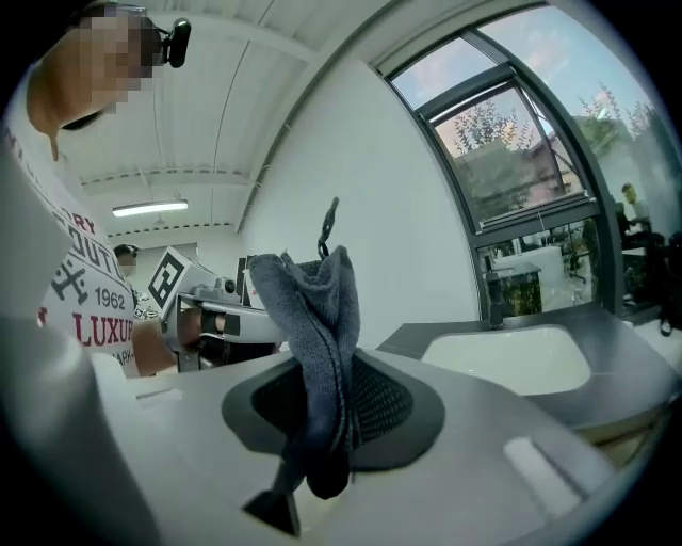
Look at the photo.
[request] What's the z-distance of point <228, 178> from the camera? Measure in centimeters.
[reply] Roughly 197.1 centimeters.
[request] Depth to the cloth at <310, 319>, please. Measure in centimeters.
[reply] Roughly 8.1 centimeters.
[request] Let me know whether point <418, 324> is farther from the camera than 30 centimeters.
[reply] Yep.
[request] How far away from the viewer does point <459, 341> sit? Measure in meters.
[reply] Roughly 0.459 meters.
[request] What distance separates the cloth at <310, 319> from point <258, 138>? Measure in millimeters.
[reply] Roughly 2477 millimeters.
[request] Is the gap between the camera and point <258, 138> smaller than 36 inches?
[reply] Nope.
